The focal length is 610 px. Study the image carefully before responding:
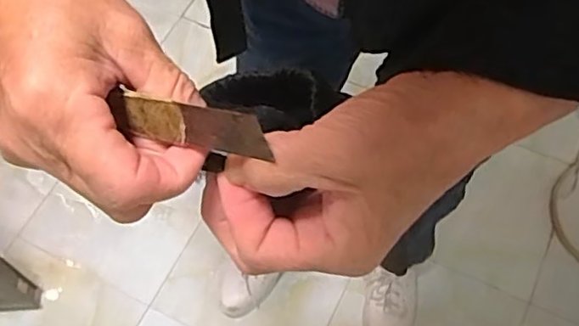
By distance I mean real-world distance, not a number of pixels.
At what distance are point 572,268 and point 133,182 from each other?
41.36 inches

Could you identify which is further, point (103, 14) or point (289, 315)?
point (289, 315)

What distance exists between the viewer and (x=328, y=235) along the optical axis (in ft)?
0.74

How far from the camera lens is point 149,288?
3.575ft

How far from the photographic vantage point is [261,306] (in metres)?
1.07

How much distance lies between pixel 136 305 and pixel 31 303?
17.5 centimetres

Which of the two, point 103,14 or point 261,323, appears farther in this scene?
point 261,323

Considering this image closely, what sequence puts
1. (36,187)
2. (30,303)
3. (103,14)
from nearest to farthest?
1. (103,14)
2. (30,303)
3. (36,187)

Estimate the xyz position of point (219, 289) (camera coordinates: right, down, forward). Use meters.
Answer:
(-0.124, 0.223, 1.081)

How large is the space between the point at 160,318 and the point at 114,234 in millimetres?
189

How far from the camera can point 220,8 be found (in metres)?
0.52

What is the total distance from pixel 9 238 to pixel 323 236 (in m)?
1.04

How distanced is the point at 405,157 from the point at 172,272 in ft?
3.10

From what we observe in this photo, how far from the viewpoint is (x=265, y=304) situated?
1071mm

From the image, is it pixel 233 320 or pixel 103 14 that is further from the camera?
pixel 233 320

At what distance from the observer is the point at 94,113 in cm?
19.9

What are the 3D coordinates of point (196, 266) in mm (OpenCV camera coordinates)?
(-168, 186, 1102)

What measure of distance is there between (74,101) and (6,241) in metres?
1.04

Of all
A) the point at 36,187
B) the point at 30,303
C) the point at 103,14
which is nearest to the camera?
the point at 103,14

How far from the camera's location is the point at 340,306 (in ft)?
3.47

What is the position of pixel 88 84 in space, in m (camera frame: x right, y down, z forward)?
(-0.066, -0.026, 0.201)

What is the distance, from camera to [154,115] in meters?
0.22

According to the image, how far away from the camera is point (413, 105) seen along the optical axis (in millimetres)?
212
